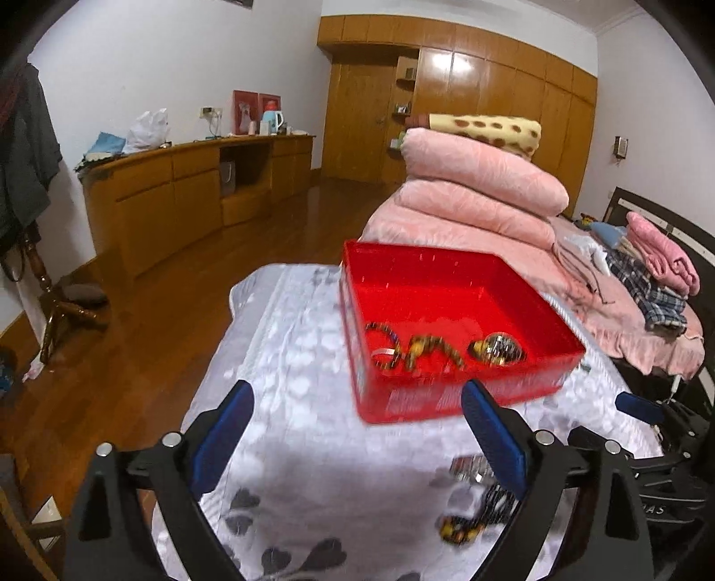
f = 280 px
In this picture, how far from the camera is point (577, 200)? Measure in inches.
Approx. 95.0 in
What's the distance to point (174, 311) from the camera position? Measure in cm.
Approx. 100.4 cm
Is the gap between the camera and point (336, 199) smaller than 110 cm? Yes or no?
No
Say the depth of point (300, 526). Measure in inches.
Approx. 5.3 in
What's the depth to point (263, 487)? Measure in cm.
Approx. 15.4 cm
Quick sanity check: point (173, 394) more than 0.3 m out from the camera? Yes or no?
Yes
